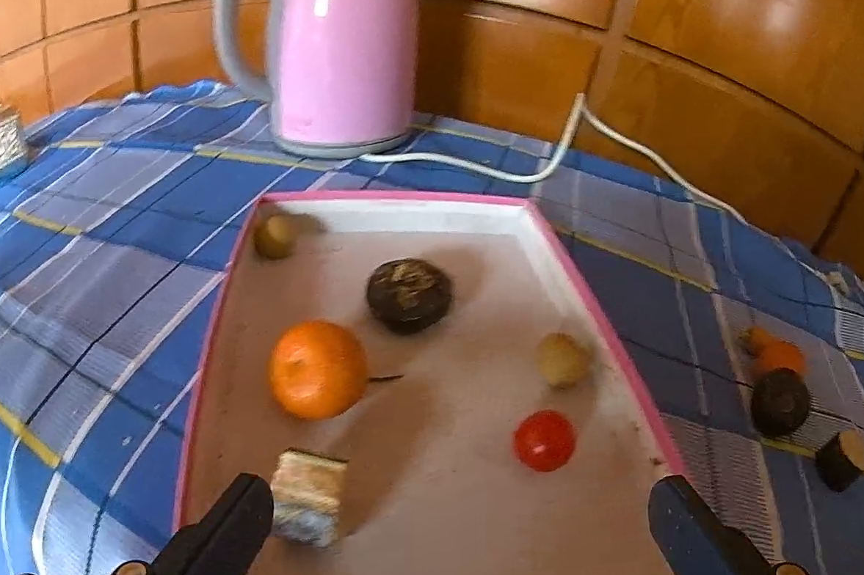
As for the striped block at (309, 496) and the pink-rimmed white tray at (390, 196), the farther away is the pink-rimmed white tray.
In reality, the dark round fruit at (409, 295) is 4 centimetres wide.
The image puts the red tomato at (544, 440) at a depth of 18 centimetres.
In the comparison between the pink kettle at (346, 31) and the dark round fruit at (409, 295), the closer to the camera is the dark round fruit.
